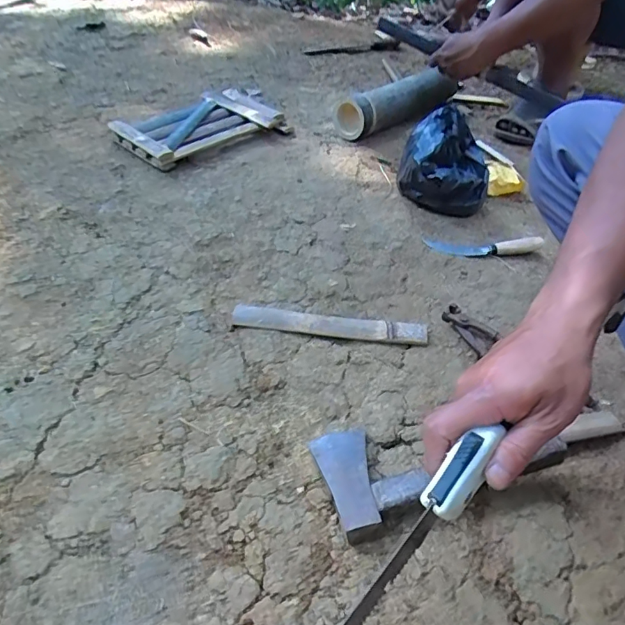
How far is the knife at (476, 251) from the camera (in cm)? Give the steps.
Edge pixels: (427, 246), (543, 245)
True size across the line of sight ≈ 20.2 cm
Apparent size = √((543 − 427)² + (246 − 245)²) = 116 px
Focal length ≈ 480 px
Depth = focal length × true size / apparent size = 480 × 20.2 / 116 = 83.6 cm
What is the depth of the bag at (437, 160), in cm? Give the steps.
Edge pixels: (446, 103), (445, 215)
True size across the line of sight ≈ 21.1 cm
Apparent size = √((446 − 445)² + (215 − 103)²) = 112 px
Depth = focal length × true size / apparent size = 480 × 21.1 / 112 = 90.4 cm
